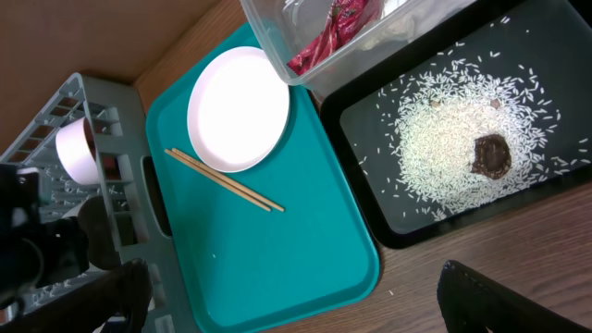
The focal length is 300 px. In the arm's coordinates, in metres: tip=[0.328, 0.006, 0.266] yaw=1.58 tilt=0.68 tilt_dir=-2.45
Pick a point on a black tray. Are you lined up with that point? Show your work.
Black tray: at (551, 18)
Spot straight below the gripper: (404, 215)
Offset right in the image ≈ 0.138 m
Offset up in the image ≈ 0.194 m
Image right, in the arm's axes = (cos(yaw), sin(yaw)) = (cos(1.58), sin(1.58)) = (-0.009, 1.000)
Image up, in the arm's axes = (-sin(yaw), cos(yaw)) = (-1.000, -0.009)
Move = offset right × image right + offset up × image up = 0.138 × (-0.009, 1.000) + 0.194 × (-1.000, -0.009) = (-0.195, 0.136) m
Goal = tip + move = (0.328, 0.006) + (-0.195, 0.136) = (0.133, 0.142) m
Distance to move = √((-0.195)² + 0.136²) = 0.238 m
Lined up (within 0.02 m)? 0.238 ≥ 0.02, so no
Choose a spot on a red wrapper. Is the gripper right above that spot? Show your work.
Red wrapper: at (348, 23)
Spot straight below the gripper: (404, 215)
Offset right in the image ≈ -0.046 m
Offset up in the image ≈ 0.206 m
Image right, in the arm's axes = (cos(yaw), sin(yaw)) = (cos(1.58), sin(1.58)) = (-0.009, 1.000)
Image up, in the arm's axes = (-sin(yaw), cos(yaw)) = (-1.000, -0.009)
Move = offset right × image right + offset up × image up = -0.046 × (-0.009, 1.000) + 0.206 × (-1.000, -0.009) = (-0.206, -0.048) m
Goal = tip + move = (0.328, 0.006) + (-0.206, -0.048) = (0.122, -0.042) m
Distance to move = √((-0.206)² + (-0.048)²) = 0.212 m
Lined up (within 0.02 m)? 0.212 ≥ 0.02, so no
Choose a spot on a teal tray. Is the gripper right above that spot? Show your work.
Teal tray: at (278, 266)
Spot straight below the gripper: (404, 215)
Offset right in the image ≈ -0.163 m
Offset up in the image ≈ -0.077 m
Image right, in the arm's axes = (cos(yaw), sin(yaw)) = (cos(1.58), sin(1.58)) = (-0.009, 1.000)
Image up, in the arm's axes = (-sin(yaw), cos(yaw)) = (-1.000, -0.009)
Move = offset right × image right + offset up × image up = -0.163 × (-0.009, 1.000) + (-0.077) × (-1.000, -0.009) = (0.078, -0.162) m
Goal = tip + move = (0.328, 0.006) + (0.078, -0.162) = (0.406, -0.156) m
Distance to move = √(0.078² + (-0.162)²) = 0.180 m
Lined up (within 0.02 m)? 0.180 ≥ 0.02, so no
